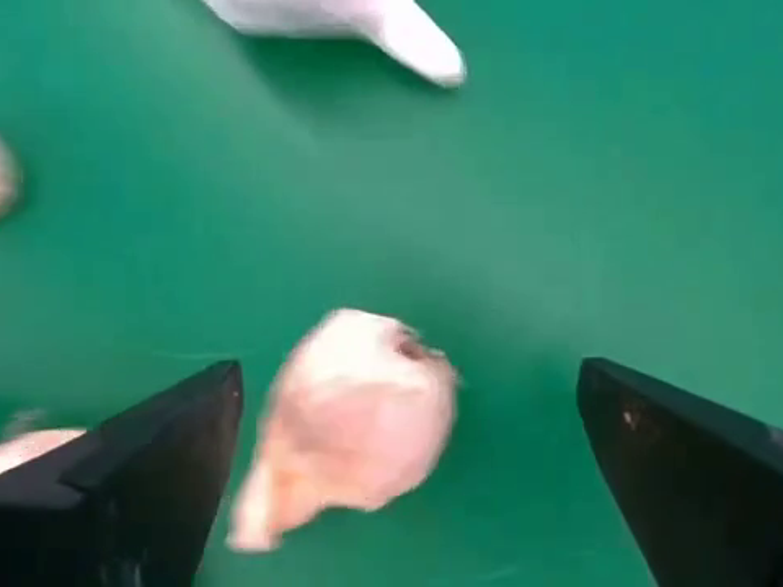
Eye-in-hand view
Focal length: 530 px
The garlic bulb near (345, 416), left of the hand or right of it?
left
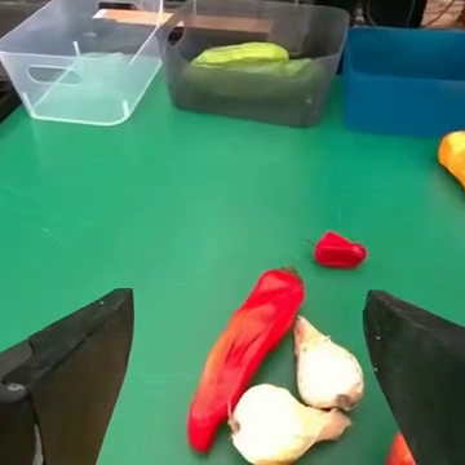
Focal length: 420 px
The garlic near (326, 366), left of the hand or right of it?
right
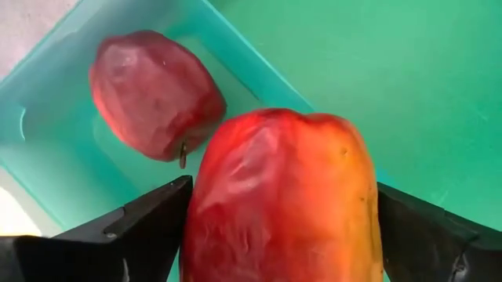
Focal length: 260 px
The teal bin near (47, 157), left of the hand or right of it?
left
